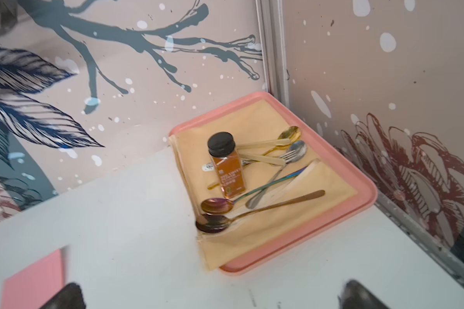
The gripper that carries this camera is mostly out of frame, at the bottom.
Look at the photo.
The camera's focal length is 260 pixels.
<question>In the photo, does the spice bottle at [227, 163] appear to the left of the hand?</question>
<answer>No.</answer>
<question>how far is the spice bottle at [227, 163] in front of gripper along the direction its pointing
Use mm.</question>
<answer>Approximately 291mm.</answer>
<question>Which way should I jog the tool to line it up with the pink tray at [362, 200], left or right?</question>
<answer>Right.</answer>
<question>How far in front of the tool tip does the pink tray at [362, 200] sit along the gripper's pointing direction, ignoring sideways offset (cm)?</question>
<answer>Approximately 25.0cm.</answer>
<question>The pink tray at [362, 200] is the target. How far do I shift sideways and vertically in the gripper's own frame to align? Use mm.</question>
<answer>221mm right / 152mm down.</answer>
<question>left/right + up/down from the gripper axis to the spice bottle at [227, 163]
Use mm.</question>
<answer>25mm right / 118mm down.</answer>
